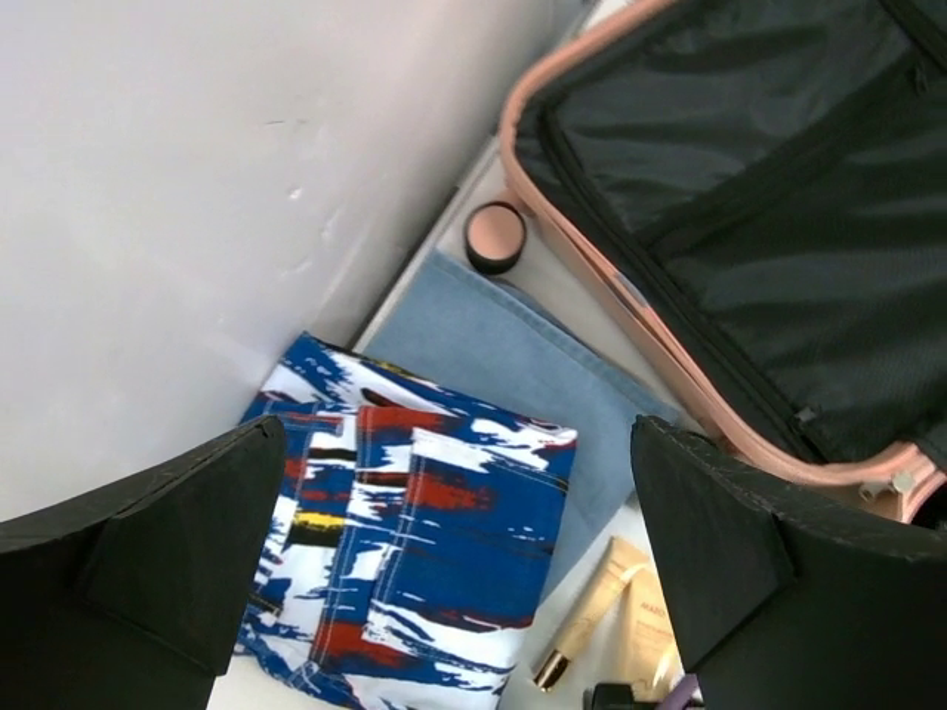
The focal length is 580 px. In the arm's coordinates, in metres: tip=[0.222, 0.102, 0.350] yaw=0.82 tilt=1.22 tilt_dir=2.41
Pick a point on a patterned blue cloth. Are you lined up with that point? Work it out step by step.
Patterned blue cloth: pixel (400, 548)
Going straight down, the gripper lands at: (494, 510)
Gap right in the picture ≈ -0.069 m
Gap up in the picture ≈ -0.025 m
Picture right, in the arm's axes = (cos(yaw), sin(yaw)) = (cos(0.82), sin(0.82)) = (0.682, 0.731)
Picture up, in the arm's axes = (-sin(yaw), cos(yaw)) = (-0.731, 0.682)
Move = gap right × picture right + gap up × picture up = -0.069 × (0.682, 0.731) + (-0.025) × (-0.731, 0.682) = (-0.029, -0.067) m
Goal = tip + move = (0.222, 0.102) + (-0.029, -0.067) = (0.193, 0.035) m
Length of the move = √((-0.029)² + (-0.067)²) = 0.073 m
Lined up (within 0.02 m)? 0.073 ≥ 0.02, so no
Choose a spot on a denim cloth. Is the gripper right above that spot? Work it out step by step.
Denim cloth: pixel (518, 357)
Going straight down, the gripper lands at: (494, 510)
Gap right in the picture ≈ 0.020 m
Gap up in the picture ≈ 0.124 m
Picture right, in the arm's axes = (cos(yaw), sin(yaw)) = (cos(0.82), sin(0.82)) = (0.682, 0.731)
Picture up, in the arm's axes = (-sin(yaw), cos(yaw)) = (-0.731, 0.682)
Move = gap right × picture right + gap up × picture up = 0.020 × (0.682, 0.731) + 0.124 × (-0.731, 0.682) = (-0.077, 0.099) m
Goal = tip + move = (0.222, 0.102) + (-0.077, 0.099) = (0.145, 0.201) m
Length of the move = √((-0.077)² + 0.099²) = 0.125 m
Lined up (within 0.02 m)? 0.125 ≥ 0.02, so no
